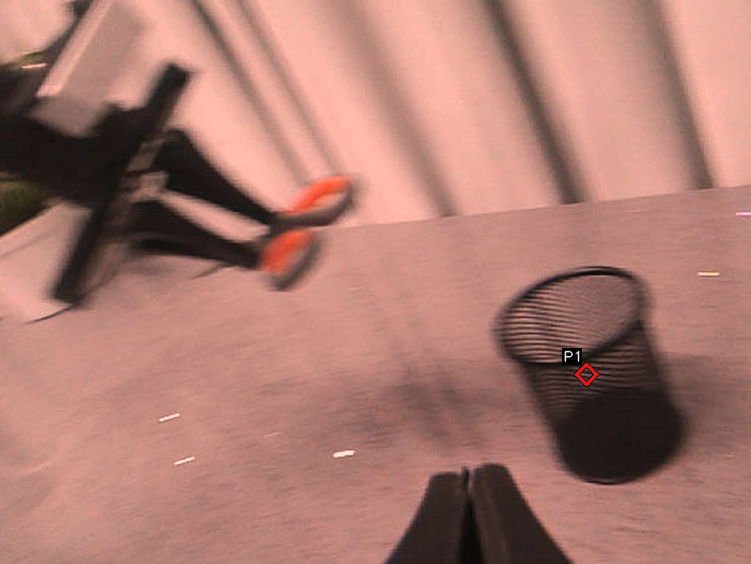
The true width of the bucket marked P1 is seven centimetres.
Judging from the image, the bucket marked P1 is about twelve centimetres long.
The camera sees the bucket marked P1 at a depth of thirty-seven centimetres.
